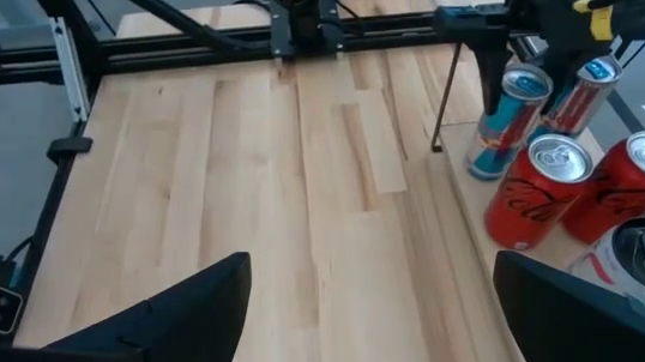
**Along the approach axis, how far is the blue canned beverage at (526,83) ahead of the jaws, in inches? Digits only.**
11.6

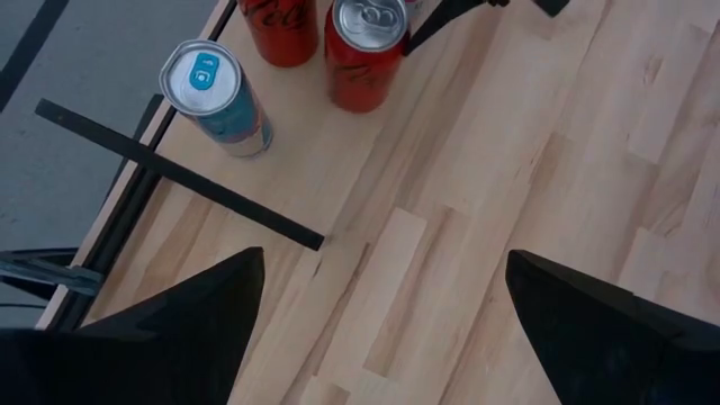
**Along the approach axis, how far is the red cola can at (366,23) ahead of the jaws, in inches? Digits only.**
7.3

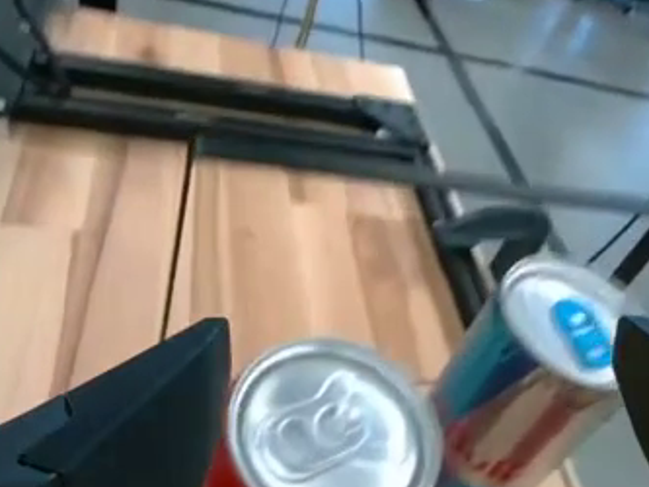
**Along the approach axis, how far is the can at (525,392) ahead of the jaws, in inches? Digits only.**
2.5

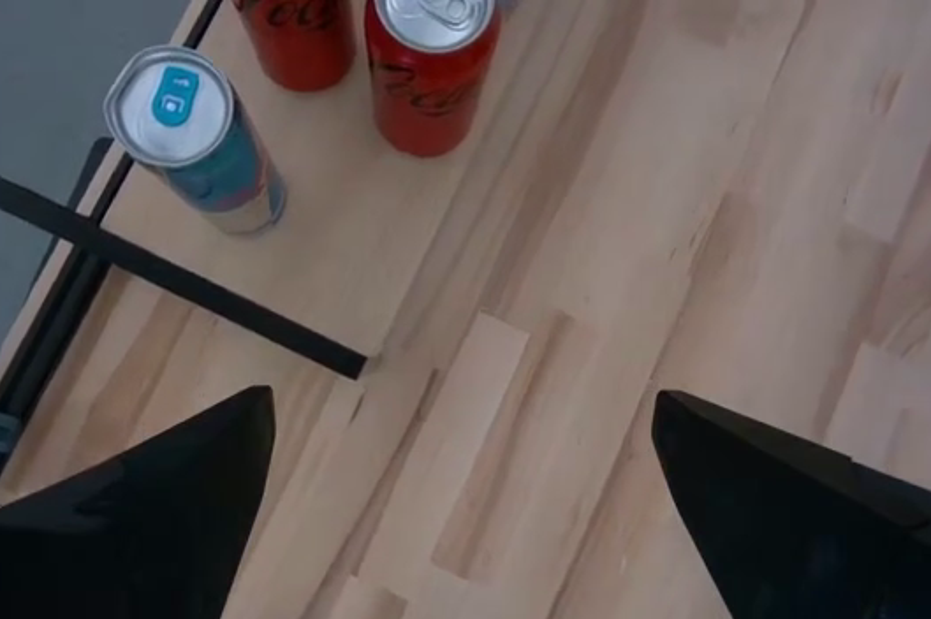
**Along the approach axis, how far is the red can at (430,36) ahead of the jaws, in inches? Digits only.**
7.2

